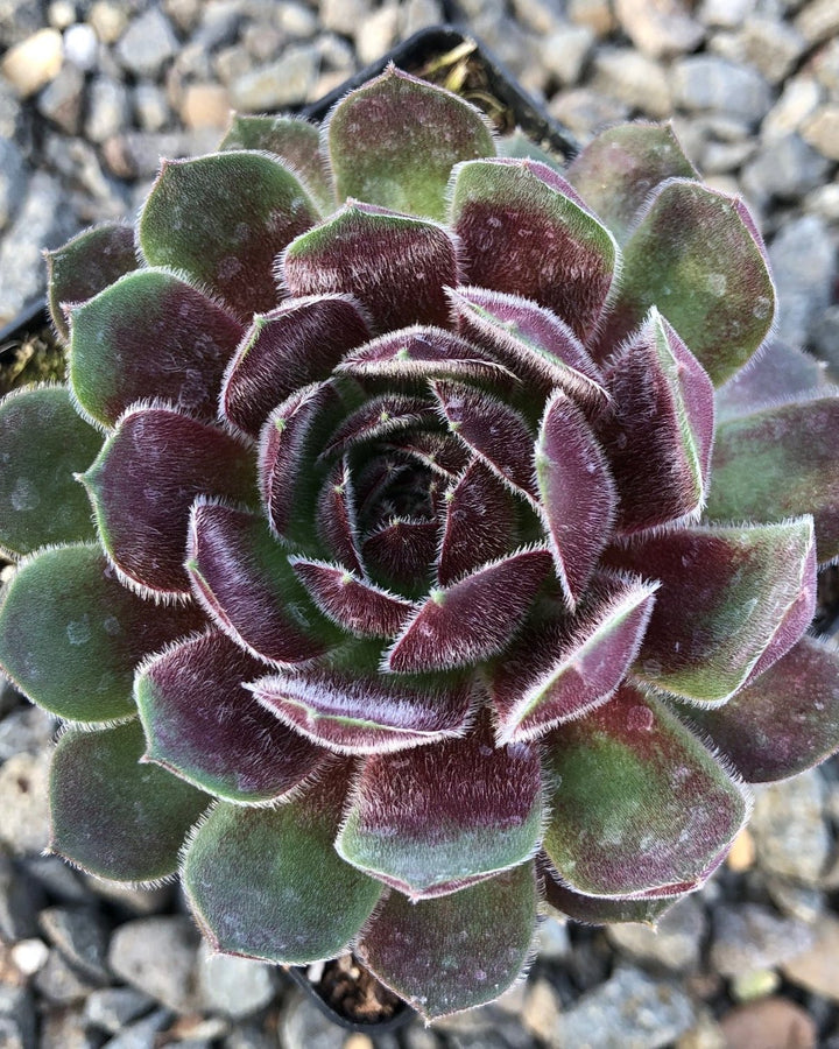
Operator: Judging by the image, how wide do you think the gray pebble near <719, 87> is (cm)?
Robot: 1cm
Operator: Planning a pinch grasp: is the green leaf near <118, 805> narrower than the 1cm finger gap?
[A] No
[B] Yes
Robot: A
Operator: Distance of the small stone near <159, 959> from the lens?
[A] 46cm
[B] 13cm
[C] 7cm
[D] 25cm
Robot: D
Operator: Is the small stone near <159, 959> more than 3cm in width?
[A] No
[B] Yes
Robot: A
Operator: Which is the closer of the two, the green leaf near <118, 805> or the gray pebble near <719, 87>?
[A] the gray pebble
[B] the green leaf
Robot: B
